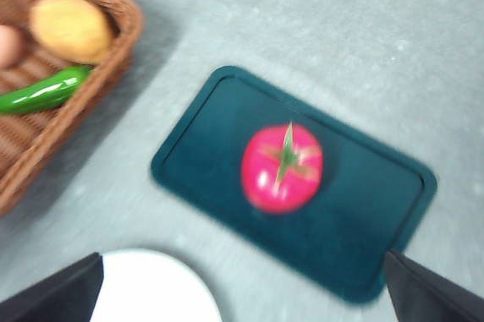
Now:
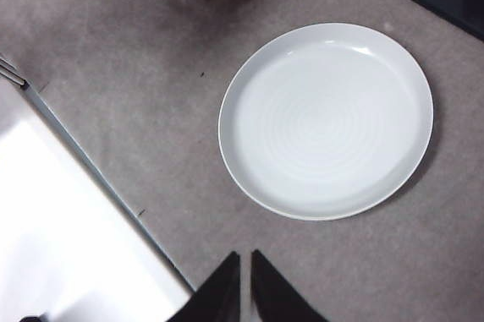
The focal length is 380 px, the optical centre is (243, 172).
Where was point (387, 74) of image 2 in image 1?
[185, 294]
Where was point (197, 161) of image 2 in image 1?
out of view
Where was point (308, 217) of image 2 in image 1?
out of view
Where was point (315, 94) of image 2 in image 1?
[123, 319]
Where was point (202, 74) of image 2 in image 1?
hidden
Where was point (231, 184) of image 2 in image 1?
out of view
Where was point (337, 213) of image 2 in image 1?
out of view
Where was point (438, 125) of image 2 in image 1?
out of view
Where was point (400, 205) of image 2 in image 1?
out of view
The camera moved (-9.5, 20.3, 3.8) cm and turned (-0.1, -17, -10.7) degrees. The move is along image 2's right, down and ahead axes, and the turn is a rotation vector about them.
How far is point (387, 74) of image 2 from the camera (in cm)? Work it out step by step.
In image 1: (185, 294)
Lens distortion: small
With the camera's turn undone = (185, 294) rotated by (0.1, 17, 10.7) degrees = (276, 290)
Shift in y = 290 - 74 = 216 px
Pixels from centre = 290 - 172 = 118 px
Depth = (focal length * move down - pixels from centre * move ahead) / shift = (380 * 20.3 - 118 * 3.8) / 216 = (7714 - 448.4) / 216 = 7265.6 / 216 = 33.6 cm
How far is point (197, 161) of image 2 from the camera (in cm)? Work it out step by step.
In image 1: out of view, so can't triangulate
Depth by eye: about 38.0 cm
